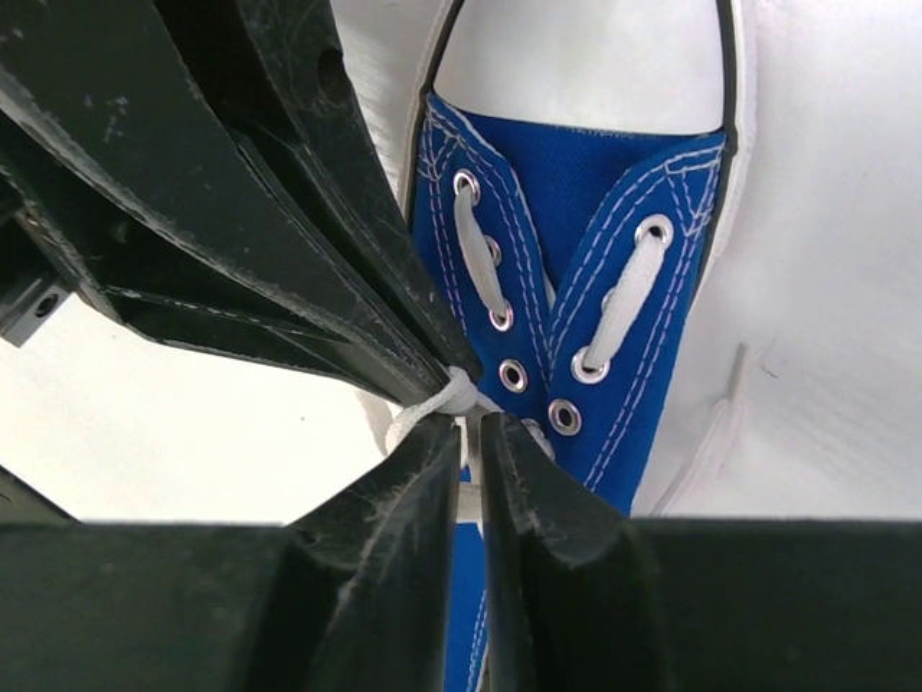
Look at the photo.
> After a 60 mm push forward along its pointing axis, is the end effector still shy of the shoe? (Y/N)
N.
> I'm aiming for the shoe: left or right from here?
Right for the shoe.
